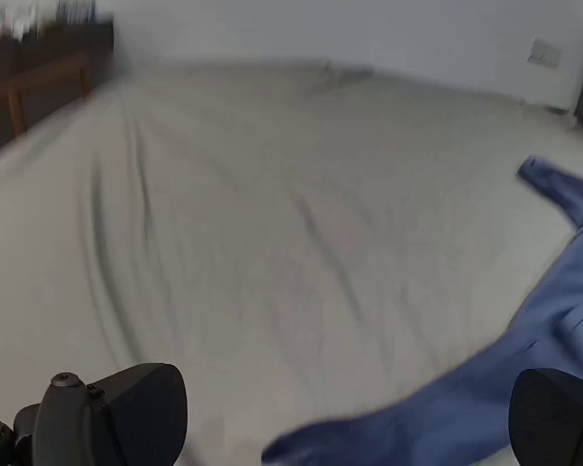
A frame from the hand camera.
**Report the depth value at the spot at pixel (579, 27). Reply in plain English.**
I'd say 32.6 inches.

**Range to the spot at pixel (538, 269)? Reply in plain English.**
I'd say 12.6 inches.

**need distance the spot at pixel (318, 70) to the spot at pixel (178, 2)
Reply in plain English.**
27.9 inches or so.

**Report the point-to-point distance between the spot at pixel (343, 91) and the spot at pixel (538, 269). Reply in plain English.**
30.1 inches or so.

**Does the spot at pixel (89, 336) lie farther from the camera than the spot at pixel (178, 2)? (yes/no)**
No.

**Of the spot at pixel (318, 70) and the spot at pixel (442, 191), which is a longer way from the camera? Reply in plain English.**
The spot at pixel (318, 70), by depth.

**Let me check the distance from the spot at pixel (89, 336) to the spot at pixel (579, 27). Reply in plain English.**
Around 73.1 inches, point to point.

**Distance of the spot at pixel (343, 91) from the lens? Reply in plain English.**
The spot at pixel (343, 91) sits about 35.4 inches away.

